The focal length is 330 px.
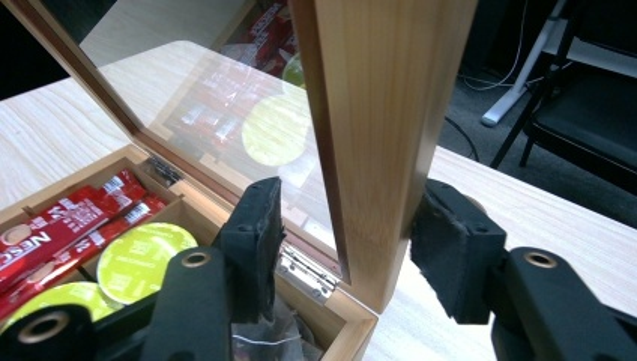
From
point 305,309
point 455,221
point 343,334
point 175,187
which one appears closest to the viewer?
point 455,221

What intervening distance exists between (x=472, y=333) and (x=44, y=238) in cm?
29.2

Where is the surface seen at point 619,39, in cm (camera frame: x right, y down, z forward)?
(62.2, -28.9, 67.1)

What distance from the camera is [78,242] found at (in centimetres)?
19.5

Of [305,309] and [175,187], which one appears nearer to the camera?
[305,309]

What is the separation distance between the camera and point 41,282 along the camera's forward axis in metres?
0.175

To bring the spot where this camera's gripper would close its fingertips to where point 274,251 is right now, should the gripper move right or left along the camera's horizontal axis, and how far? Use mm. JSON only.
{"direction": "left", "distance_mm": 20}

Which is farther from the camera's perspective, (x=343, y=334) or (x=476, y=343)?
(x=476, y=343)

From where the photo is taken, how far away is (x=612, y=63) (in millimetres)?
1414

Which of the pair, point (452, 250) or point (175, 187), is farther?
point (175, 187)

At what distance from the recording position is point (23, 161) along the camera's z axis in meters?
0.350

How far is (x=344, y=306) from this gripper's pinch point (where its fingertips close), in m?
0.087

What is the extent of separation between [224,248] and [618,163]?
997 millimetres

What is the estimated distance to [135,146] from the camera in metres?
0.259

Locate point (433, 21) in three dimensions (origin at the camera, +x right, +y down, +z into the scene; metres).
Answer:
(0.015, -0.020, 0.041)

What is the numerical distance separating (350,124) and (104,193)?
8.66 inches

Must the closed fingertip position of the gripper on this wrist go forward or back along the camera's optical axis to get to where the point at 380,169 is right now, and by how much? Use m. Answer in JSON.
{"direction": "back", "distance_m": 0.046}

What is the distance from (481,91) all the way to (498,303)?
6.552 feet

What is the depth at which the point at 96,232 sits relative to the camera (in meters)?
0.199

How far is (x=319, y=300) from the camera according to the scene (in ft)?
0.583

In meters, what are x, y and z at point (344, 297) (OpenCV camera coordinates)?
(0.015, 0.064, 0.178)

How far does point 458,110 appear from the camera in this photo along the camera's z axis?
1.644m

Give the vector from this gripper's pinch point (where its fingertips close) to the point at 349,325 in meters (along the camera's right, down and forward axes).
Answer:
(0.007, 0.068, 0.055)

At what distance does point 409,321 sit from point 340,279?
96mm

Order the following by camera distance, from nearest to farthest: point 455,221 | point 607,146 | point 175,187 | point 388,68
1. point 388,68
2. point 455,221
3. point 175,187
4. point 607,146

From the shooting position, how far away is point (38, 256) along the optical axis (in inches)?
7.32

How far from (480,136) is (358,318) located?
153.4 cm
